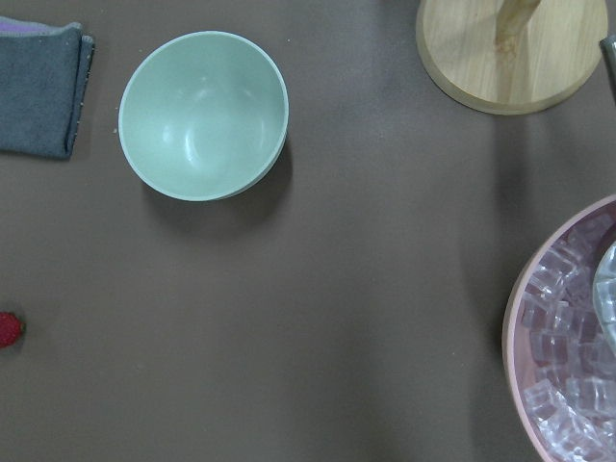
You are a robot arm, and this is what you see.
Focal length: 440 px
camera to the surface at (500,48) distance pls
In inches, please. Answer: 14 inches
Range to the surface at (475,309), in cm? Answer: 35 centimeters
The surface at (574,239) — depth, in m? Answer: 0.28 meters
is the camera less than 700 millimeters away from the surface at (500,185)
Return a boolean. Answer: true
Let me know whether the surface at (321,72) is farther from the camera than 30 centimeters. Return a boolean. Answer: true
